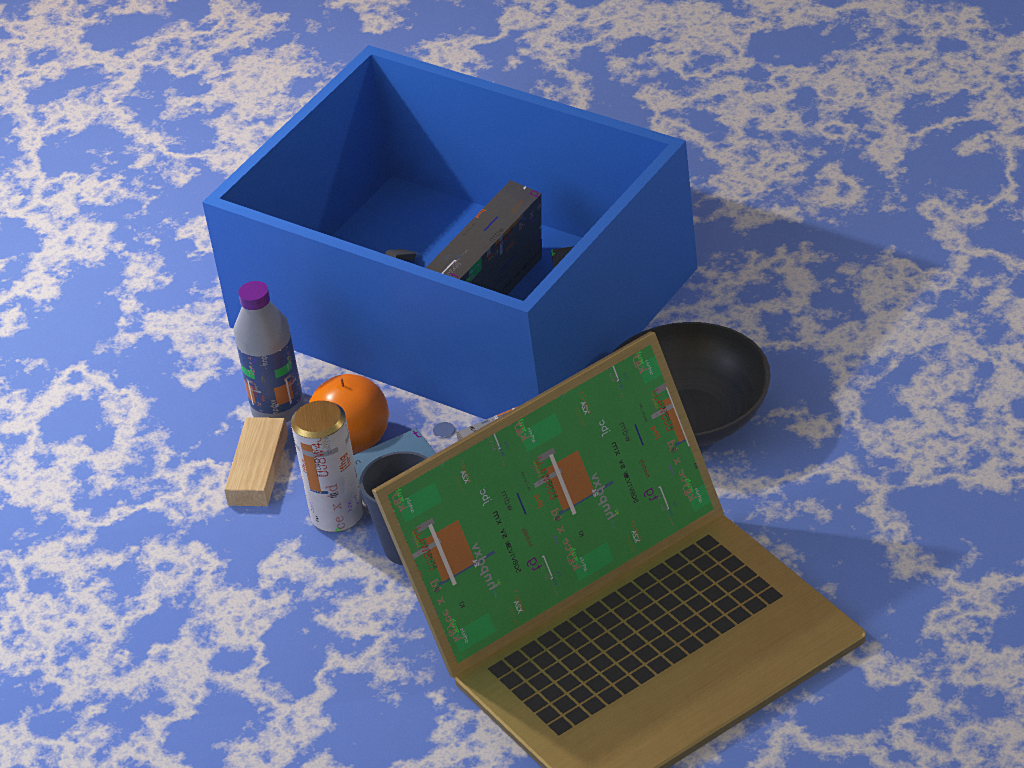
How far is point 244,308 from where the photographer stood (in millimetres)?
3238

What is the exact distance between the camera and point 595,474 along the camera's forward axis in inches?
120.16

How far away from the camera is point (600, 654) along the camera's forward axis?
300.4cm

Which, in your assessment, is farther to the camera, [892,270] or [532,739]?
[892,270]

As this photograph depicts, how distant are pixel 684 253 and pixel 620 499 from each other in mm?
411

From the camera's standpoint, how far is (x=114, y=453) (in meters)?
3.307

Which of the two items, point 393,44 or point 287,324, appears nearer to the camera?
point 287,324

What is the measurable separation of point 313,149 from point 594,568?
642 mm

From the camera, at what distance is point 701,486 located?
10.205 ft

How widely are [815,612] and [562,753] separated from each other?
0.928ft

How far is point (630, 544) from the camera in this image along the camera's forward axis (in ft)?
10.103

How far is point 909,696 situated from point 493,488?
0.426m

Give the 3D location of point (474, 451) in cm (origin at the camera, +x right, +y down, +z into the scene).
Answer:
(-3.5, 6.2, 298.7)

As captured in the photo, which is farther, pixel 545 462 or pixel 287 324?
pixel 287 324

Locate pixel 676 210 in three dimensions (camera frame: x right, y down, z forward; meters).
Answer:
(0.170, -0.179, 3.343)

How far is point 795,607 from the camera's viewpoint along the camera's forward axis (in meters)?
3.022

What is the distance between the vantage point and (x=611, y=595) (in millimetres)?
3059
